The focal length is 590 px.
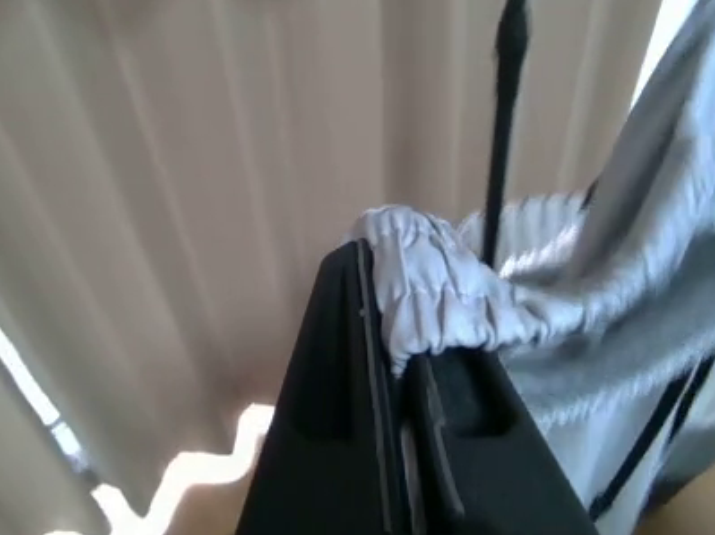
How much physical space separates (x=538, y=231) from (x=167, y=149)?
582 millimetres

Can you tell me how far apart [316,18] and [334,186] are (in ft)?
0.835

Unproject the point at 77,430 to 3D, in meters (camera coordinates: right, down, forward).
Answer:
(-0.416, 0.241, 0.838)

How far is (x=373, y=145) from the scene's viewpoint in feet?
3.001

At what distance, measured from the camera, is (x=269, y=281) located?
93.3 cm

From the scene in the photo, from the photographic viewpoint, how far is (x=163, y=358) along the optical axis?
2.898 ft

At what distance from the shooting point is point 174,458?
1.041 meters

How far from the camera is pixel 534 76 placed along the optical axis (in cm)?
109.4

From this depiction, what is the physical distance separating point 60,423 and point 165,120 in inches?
17.93

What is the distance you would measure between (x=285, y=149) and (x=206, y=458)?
0.610 m

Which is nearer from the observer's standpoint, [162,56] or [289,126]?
[162,56]

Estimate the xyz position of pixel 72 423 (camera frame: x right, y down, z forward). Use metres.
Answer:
(-0.416, 0.227, 0.824)

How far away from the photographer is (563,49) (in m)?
1.101

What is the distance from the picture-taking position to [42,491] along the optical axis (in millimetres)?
874

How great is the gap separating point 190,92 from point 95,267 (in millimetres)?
257

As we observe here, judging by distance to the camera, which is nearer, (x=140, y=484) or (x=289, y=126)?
(x=289, y=126)

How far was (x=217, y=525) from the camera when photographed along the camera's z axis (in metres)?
1.031

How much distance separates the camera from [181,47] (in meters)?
0.664

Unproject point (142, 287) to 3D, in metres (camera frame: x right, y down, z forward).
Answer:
(-0.296, 0.026, 0.786)

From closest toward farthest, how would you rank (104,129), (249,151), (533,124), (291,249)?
(104,129), (249,151), (291,249), (533,124)

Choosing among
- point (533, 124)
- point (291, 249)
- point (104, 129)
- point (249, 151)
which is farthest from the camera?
point (533, 124)

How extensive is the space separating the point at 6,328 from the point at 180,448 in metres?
0.440

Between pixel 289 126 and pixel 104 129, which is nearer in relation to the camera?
pixel 104 129
